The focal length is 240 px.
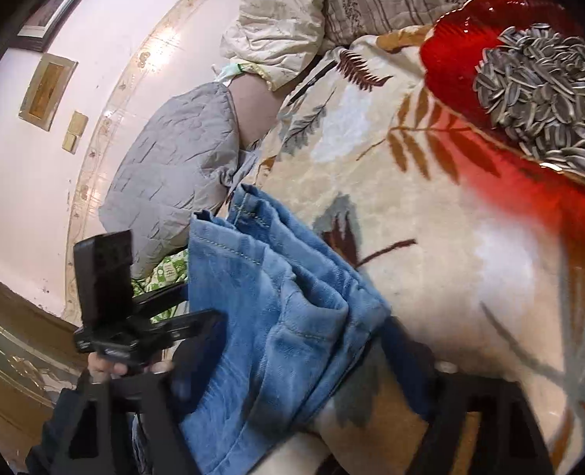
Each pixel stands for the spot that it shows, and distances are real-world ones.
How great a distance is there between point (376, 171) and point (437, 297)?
0.357 ft

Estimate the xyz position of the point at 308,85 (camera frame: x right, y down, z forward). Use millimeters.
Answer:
(30, -324, 433)

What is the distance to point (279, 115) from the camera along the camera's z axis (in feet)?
1.643

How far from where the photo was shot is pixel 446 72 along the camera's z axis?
105 millimetres

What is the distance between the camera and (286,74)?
0.487m

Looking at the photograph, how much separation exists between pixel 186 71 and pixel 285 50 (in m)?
0.451

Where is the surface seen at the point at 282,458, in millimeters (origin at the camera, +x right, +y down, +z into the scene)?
(-8, 148, 110)

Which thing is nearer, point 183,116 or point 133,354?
point 133,354

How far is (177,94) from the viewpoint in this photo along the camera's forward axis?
0.686 m

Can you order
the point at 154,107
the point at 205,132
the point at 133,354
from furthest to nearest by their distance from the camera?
the point at 154,107 → the point at 205,132 → the point at 133,354

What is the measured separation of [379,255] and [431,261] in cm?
3.6

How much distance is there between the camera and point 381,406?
8.9 cm

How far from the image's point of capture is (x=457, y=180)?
0.350ft

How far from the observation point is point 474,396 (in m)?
0.047

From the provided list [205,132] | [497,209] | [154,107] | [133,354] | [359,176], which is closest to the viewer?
[497,209]

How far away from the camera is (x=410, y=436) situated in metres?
0.068

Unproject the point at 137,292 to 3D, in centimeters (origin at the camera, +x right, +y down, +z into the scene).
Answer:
(-45.4, 15.1, 57.9)

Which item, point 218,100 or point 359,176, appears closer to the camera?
point 359,176

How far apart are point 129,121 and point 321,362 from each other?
997mm

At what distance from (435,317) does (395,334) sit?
22mm

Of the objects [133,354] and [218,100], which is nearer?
[133,354]

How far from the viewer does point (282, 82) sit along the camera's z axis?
50.4cm

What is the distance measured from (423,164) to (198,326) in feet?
0.619
